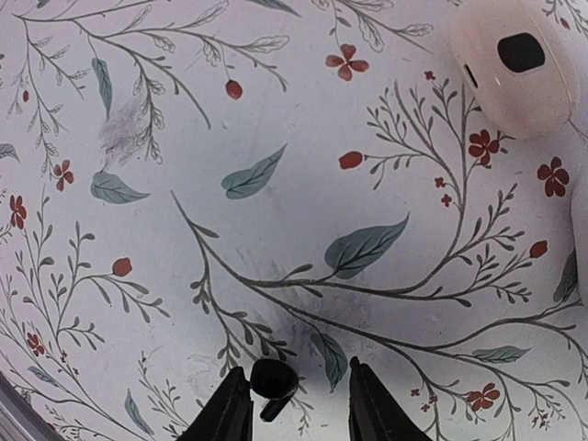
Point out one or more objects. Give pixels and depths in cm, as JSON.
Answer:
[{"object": "white oval case", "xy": [514, 64], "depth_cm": 7.2}]

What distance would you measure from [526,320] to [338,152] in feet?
0.33

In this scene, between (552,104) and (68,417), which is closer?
(552,104)

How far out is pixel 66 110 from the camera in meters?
0.12

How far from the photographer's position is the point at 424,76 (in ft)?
0.32

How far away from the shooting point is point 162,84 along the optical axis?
0.11 m

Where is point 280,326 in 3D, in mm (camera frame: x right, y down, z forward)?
(-5, 39, 110)

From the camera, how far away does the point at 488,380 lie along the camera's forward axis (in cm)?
10.2

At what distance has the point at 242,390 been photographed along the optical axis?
0.284 feet

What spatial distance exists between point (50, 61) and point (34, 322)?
143 millimetres

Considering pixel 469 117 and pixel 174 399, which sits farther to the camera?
pixel 174 399

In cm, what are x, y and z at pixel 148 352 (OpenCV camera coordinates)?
(-6.4, 5.8, 11.8)

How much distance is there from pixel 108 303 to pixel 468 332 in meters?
0.15

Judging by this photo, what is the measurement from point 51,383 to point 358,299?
182 millimetres

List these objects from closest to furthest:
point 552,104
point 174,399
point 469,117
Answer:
point 552,104, point 469,117, point 174,399

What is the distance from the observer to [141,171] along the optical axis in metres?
0.11

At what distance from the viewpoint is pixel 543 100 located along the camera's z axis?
0.239 feet

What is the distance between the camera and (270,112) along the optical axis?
0.10 metres
